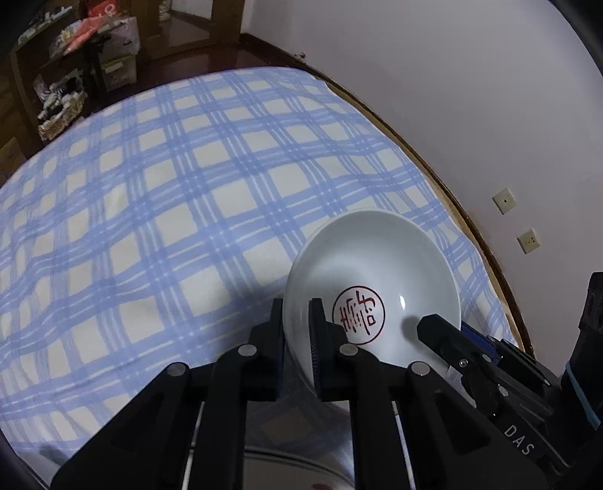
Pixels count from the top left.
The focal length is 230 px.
| the blue checked cloth at (158, 211) vs the surface at (231, 101) farther | the surface at (231, 101) |
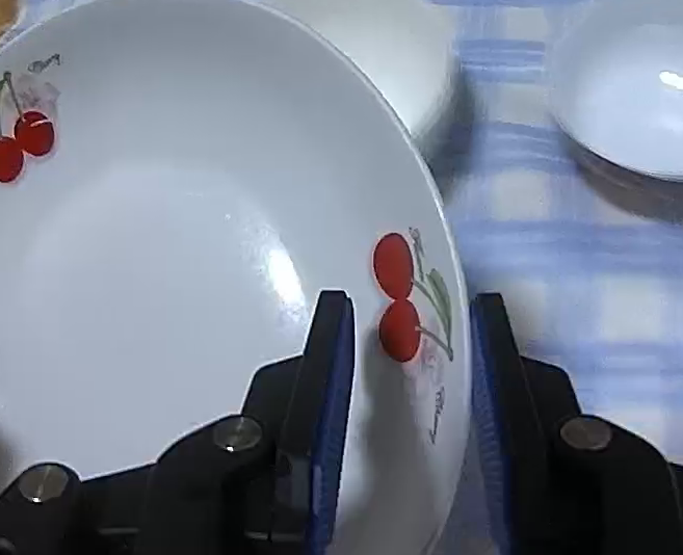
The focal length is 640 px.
| the surface at (525, 471) vs the wide white bowl at (381, 41) farther | the wide white bowl at (381, 41) |
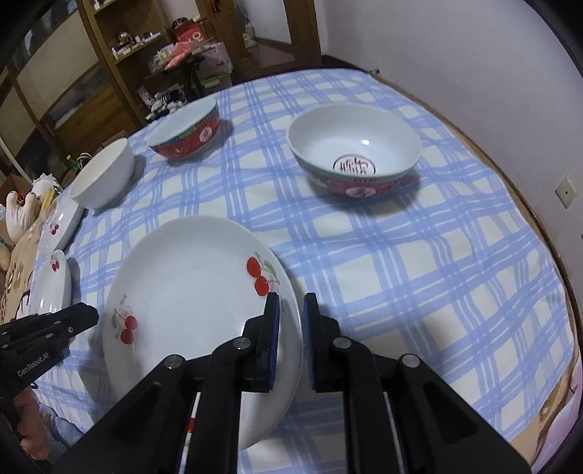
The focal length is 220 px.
| the surface at (316, 59) vs the surface at (167, 168) farther | the surface at (316, 59) |
